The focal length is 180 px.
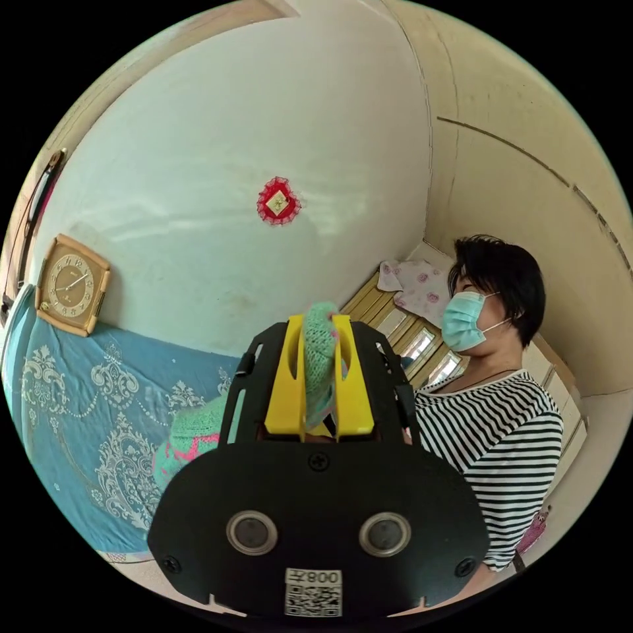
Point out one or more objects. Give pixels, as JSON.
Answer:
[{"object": "clock", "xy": [69, 285]}, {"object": "cyan knit sweater", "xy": [320, 356]}, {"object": "blue patterned bedspread", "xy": [72, 407]}]

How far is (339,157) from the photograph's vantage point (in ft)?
2.88

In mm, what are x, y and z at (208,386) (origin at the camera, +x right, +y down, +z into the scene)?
(-731, 417, 1041)

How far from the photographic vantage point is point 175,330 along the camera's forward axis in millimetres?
984

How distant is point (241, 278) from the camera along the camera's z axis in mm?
1107

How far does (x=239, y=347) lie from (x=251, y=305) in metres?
0.47

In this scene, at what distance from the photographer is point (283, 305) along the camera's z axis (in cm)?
158.6

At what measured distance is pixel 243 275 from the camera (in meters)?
1.11

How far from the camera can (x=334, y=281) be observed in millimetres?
1867

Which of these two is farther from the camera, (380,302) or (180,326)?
(380,302)

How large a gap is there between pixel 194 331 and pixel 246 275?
537 mm

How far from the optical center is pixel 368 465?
45mm

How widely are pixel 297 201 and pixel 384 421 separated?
1.19 m

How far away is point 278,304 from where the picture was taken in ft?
5.05

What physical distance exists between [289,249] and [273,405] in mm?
1269

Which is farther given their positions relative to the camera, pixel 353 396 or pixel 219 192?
pixel 219 192

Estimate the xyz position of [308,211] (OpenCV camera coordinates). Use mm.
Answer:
(-70, -713, 1070)

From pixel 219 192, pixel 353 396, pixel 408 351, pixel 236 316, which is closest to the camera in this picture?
pixel 353 396
